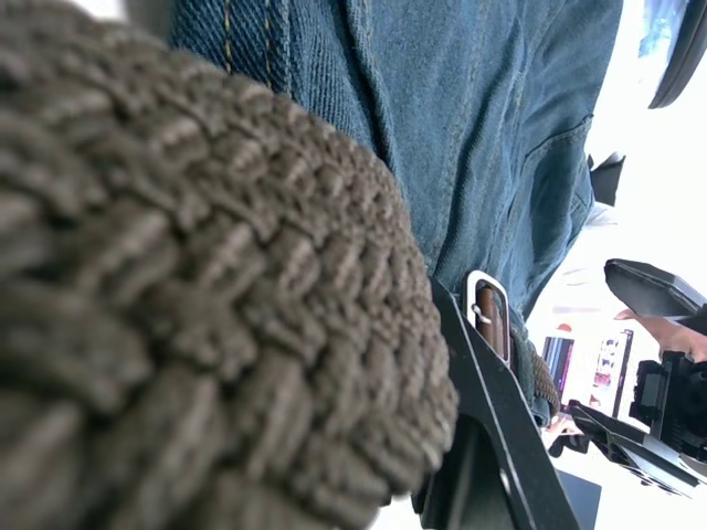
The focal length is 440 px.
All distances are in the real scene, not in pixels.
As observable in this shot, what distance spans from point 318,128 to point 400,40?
0.064 metres

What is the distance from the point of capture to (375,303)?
6.0cm

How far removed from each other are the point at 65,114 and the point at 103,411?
0.095 feet

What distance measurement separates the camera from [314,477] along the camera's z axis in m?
0.046

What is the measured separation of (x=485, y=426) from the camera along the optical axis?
2.38 inches

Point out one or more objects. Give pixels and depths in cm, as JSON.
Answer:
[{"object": "braided belt", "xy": [200, 299], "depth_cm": 4.6}]

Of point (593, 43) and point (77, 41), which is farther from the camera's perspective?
point (593, 43)

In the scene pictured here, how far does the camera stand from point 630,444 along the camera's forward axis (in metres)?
0.201

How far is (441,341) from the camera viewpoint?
0.220ft

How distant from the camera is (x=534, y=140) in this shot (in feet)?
0.949

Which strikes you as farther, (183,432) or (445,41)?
(445,41)

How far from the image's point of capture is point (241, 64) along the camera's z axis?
0.075 metres

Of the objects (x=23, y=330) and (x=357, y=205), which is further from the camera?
(x=357, y=205)

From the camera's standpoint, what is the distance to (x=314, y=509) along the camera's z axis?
1.75 inches

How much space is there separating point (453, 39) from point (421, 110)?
1.21 inches

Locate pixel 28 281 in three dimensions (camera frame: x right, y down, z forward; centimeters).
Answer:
(-2.8, 0.2, 3.8)

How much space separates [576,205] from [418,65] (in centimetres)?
30.4

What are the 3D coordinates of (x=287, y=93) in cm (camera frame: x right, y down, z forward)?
(-1.1, -3.1, 7.8)
